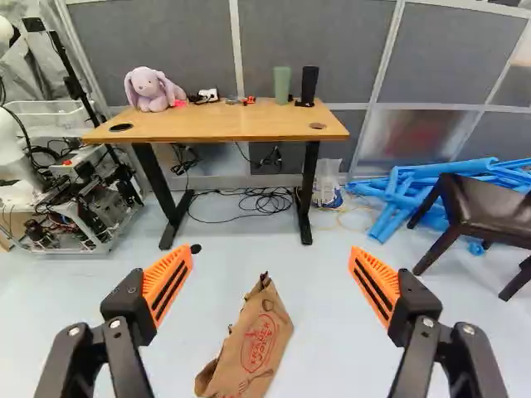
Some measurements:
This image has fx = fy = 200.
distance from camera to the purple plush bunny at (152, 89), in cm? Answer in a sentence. In this image, the depth of the purple plush bunny at (152, 89) is roughly 93.6 centimeters.
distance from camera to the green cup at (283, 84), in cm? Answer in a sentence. In this image, the depth of the green cup at (283, 84) is roughly 106.8 centimeters.
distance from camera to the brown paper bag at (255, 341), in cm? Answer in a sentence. In this image, the depth of the brown paper bag at (255, 341) is roughly 68.7 centimeters.
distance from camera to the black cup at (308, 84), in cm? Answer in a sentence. In this image, the depth of the black cup at (308, 84) is roughly 110.7 centimeters.
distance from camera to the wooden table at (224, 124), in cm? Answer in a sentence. In this image, the depth of the wooden table at (224, 124) is roughly 86.8 centimeters.
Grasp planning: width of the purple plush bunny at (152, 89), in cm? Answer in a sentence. From the image, the width of the purple plush bunny at (152, 89) is estimated at 21.9 centimeters.
